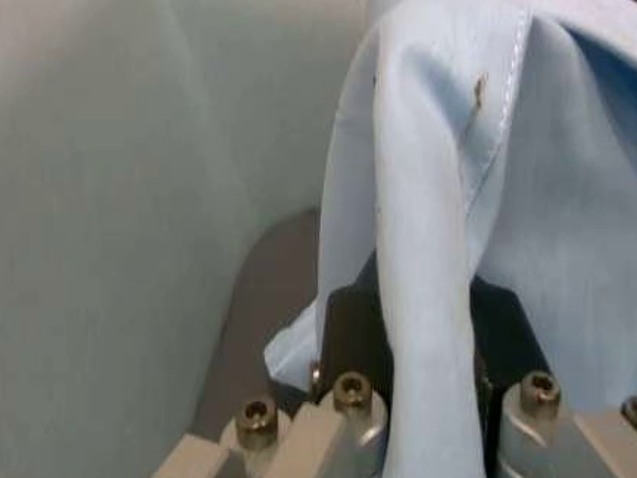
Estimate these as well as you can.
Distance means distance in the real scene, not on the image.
From the spot at pixel <484, 324> to the spot at pixel <41, 356> it is 48.5 centimeters.
Between the spot at pixel <297, 443> and the spot at pixel <75, 312>, the lens is nearest to the spot at pixel <297, 443>.
The spot at pixel <484, 324> lies at roughly 10.8 centimeters from the camera.
